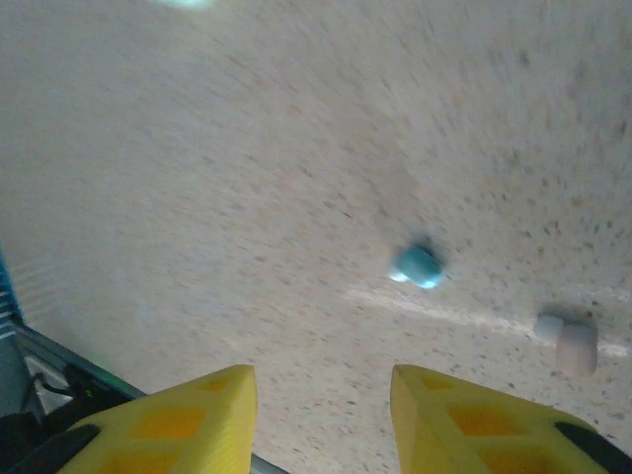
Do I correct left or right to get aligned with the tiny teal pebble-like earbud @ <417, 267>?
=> right
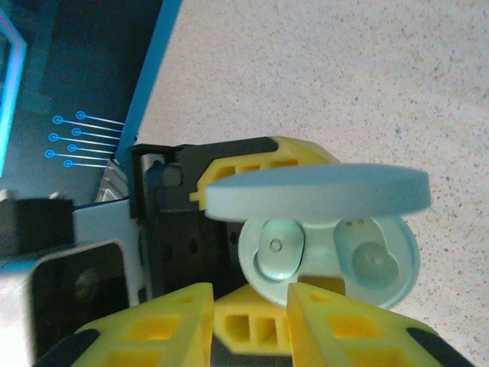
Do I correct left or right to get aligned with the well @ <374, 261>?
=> right
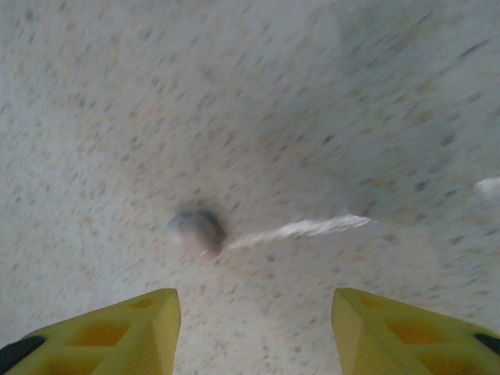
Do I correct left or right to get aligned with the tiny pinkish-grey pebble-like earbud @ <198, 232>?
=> left
